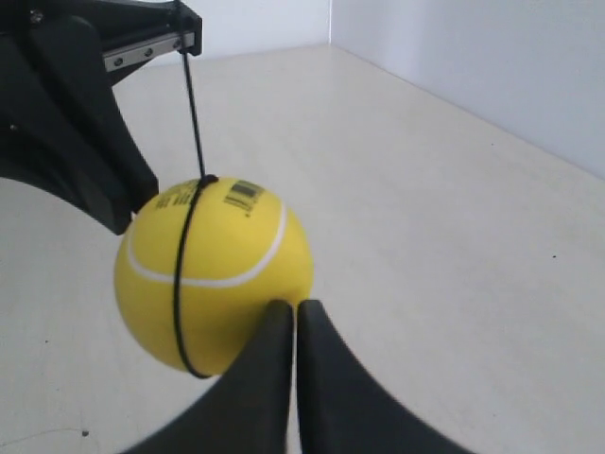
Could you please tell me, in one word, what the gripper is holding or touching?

Ball

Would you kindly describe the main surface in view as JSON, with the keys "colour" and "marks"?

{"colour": "off-white", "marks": "a few small dark specks"}

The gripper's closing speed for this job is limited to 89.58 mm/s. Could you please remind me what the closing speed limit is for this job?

It is 89.58 mm/s.

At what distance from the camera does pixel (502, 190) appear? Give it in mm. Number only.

452

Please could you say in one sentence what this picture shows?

A yellow ball with a white curved line rests against a black gripper above a pale, lightly speckled surface, with a blurred dark shape in the lower foreground.

